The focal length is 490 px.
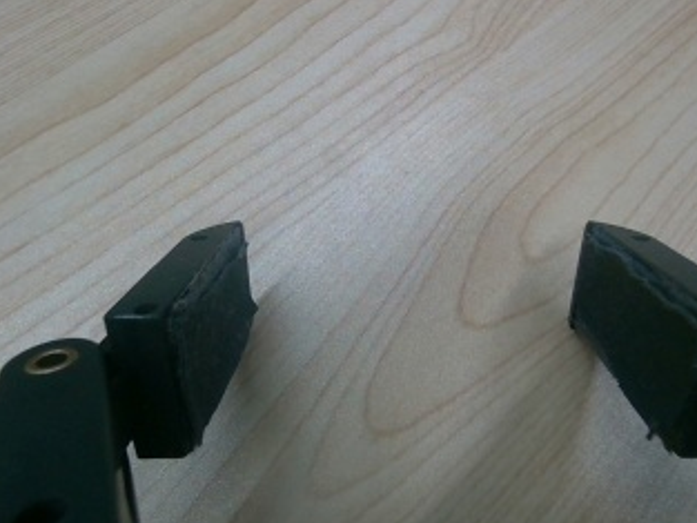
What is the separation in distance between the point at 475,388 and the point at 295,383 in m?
0.037

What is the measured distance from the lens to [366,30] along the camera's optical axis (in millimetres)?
146

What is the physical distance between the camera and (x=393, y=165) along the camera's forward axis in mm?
122

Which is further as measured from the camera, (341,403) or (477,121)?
(477,121)

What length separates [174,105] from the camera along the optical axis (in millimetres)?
134

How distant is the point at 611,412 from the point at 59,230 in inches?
5.07

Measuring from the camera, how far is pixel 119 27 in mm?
150

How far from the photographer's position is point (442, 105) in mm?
131

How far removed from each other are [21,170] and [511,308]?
0.125m

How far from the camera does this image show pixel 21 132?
0.432 feet

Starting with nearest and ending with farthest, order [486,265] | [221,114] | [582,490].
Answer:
[582,490], [486,265], [221,114]

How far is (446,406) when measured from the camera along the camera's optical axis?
0.096 m

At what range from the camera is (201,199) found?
12.0 centimetres

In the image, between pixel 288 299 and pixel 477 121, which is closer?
pixel 288 299

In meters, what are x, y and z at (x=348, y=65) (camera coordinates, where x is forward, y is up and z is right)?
(0.139, 0.056, 0.000)

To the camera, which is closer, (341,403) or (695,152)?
(341,403)

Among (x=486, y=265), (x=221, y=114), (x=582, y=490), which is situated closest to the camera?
(x=582, y=490)

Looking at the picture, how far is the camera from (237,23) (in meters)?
0.149

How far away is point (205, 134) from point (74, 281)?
4.8 centimetres

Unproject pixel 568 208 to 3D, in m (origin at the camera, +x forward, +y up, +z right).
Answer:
(0.115, 0.013, 0.054)

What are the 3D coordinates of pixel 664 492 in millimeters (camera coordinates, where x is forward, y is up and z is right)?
(87, -44, 60)

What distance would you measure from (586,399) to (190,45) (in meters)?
0.141

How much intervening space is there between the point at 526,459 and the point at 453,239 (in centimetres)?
4.9
